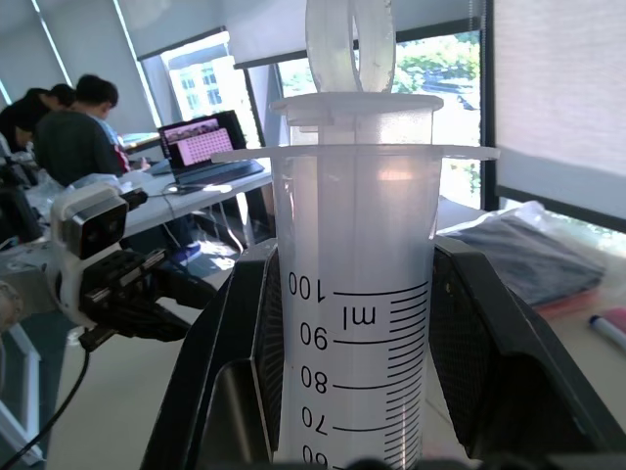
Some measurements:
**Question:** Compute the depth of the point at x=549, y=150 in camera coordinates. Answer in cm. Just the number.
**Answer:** 86.1

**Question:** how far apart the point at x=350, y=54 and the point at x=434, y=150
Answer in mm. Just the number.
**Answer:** 25

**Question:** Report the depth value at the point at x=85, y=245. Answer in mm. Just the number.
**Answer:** 291

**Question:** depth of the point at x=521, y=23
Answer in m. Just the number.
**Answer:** 0.823

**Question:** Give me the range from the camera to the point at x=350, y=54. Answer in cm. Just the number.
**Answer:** 7.6

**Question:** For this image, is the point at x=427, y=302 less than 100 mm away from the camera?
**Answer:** yes

